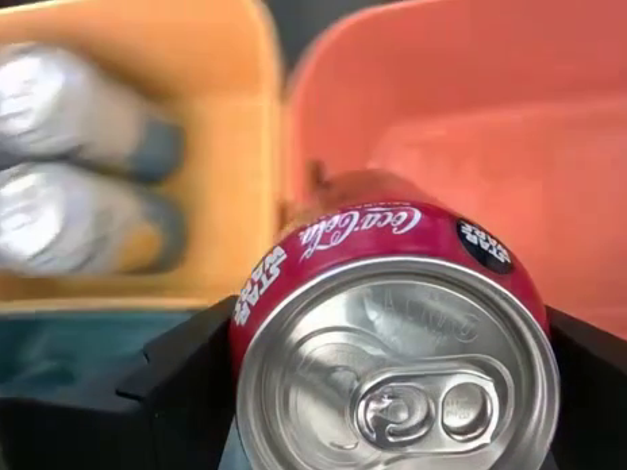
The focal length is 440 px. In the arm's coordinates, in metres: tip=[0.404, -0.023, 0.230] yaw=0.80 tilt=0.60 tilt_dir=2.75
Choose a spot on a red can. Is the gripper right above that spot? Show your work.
Red can: pixel (392, 350)
Spot straight below the gripper: (382, 321)
Gap right in the image ≈ 0.006 m
Gap up in the image ≈ -0.006 m
Image right, in the arm's axes = (cos(yaw), sin(yaw)) = (cos(0.80), sin(0.80)) = (0.697, 0.717)
Image up, in the arm's axes = (-sin(yaw), cos(yaw)) = (-0.717, 0.697)
Move = gap right · image right + gap up · image up = 0.006 · (0.697, 0.717) + (-0.006) · (-0.717, 0.697) = (0.008, 0.000) m
Goal = tip + move = (0.404, -0.023) + (0.008, 0.000) = (0.412, -0.023) m
Length of the move = √(0.008² + 0.000²) = 0.008 m
Lined up (within 0.02 m)? 0.008 < 0.02, so yes
